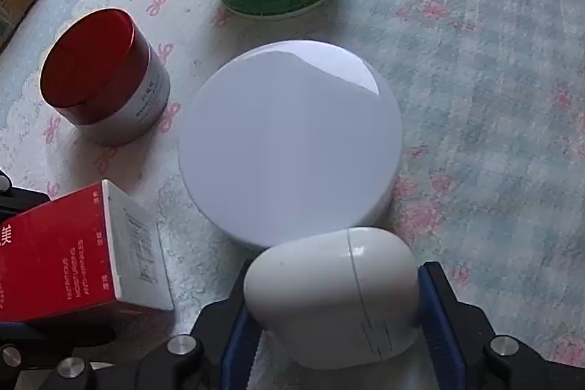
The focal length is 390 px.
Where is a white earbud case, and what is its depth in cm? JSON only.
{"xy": [336, 304], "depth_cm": 8.9}
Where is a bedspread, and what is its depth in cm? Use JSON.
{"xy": [559, 28], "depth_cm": 16.6}
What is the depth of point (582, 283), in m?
0.122
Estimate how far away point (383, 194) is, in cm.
10.4
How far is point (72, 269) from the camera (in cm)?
9.8
